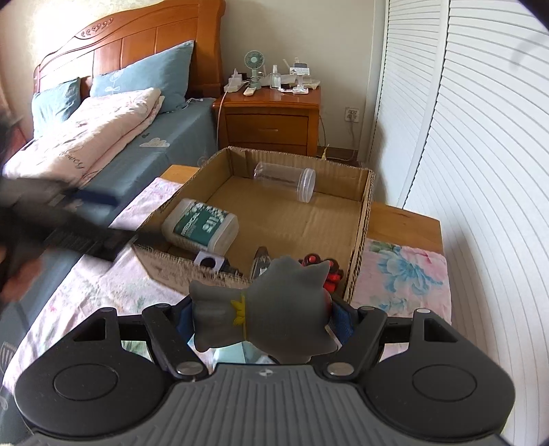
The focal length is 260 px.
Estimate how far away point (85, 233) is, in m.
0.13
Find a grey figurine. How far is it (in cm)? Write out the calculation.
Pixel: (283, 313)
Endpoints: (193, 319), (331, 306)
Size in the image = √((331 − 193)² + (319 − 306)²) = 139 px
Real size ≈ 6.3 cm
Depth = focal length × real size / size in the image = 260 × 6.3 / 139 = 11.8 cm
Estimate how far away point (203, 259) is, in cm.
26.7
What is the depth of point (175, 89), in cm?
99.5
